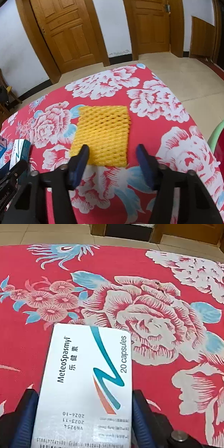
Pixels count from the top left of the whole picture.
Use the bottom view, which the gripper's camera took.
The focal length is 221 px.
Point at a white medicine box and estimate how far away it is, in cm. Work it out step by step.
Pixel: (89, 387)
Opposite edges: (39, 397), (131, 406)
Size in the image = √((131 - 39)² + (406 - 397)²) = 92 px
Physical size ≈ 4.8 cm
Depth = focal length × physical size / size in the image = 221 × 4.8 / 92 = 11.5 cm
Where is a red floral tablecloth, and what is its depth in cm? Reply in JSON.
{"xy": [24, 352], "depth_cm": 15.2}
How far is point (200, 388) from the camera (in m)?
0.15
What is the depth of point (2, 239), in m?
1.35
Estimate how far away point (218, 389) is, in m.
0.15
